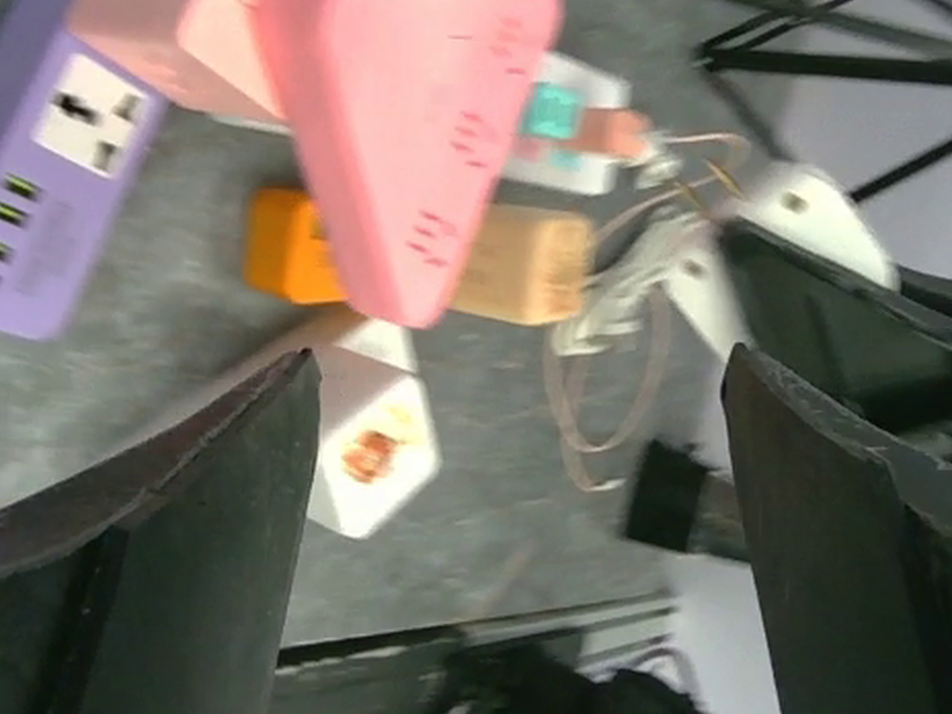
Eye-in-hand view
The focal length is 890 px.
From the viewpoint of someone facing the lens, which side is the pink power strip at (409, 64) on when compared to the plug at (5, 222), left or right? left
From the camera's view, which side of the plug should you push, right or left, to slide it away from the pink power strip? right
